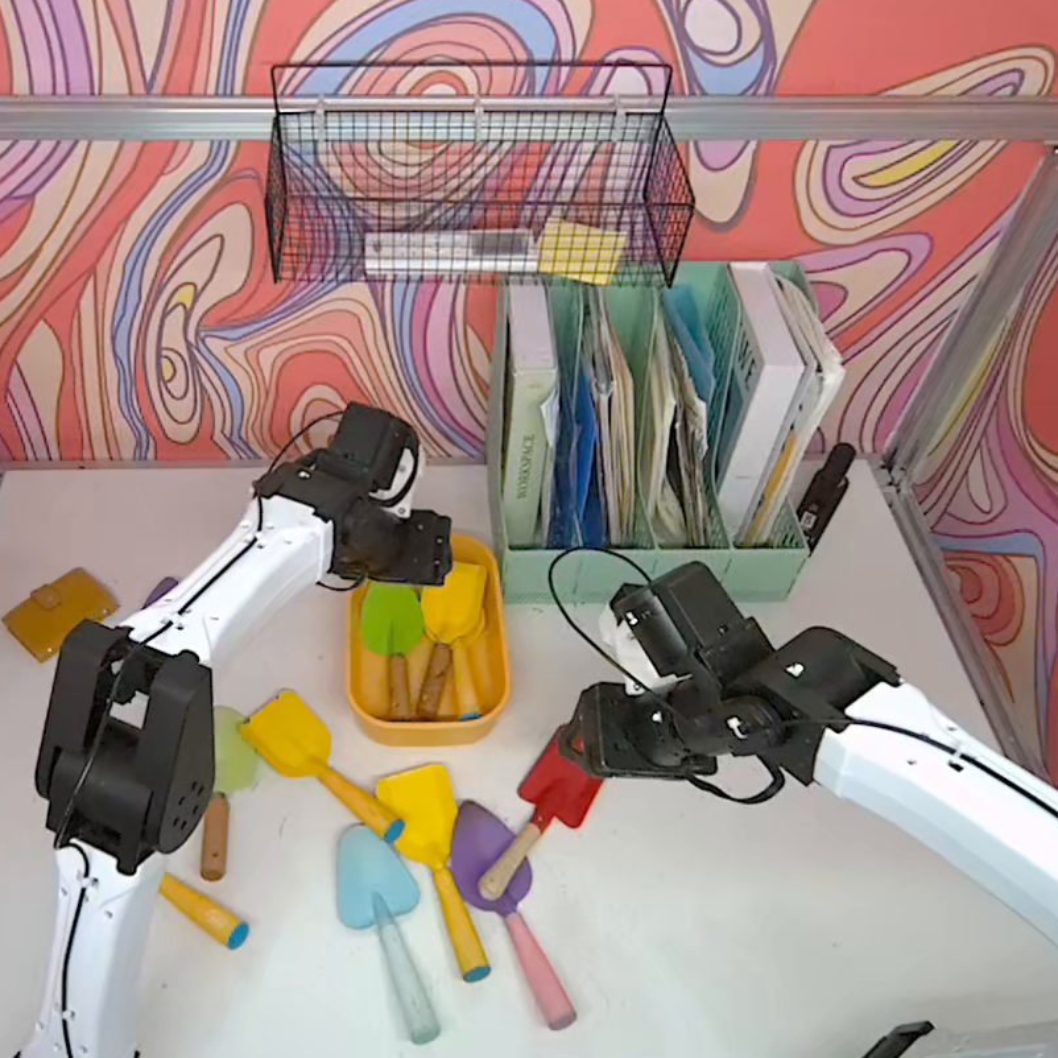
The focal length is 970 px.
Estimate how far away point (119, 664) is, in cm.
59.5
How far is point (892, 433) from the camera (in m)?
1.240
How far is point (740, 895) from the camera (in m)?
0.886
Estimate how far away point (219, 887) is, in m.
0.886
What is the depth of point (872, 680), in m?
0.548
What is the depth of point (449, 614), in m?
1.064
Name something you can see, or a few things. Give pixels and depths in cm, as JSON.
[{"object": "black stapler", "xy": [829, 486], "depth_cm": 117.1}, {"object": "white book in organizer", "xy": [786, 412], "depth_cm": 98.5}]
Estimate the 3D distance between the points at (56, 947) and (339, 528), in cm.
33.7
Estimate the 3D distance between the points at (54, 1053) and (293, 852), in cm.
30.9
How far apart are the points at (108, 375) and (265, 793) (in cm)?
54.4
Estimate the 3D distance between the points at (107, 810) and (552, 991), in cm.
43.8
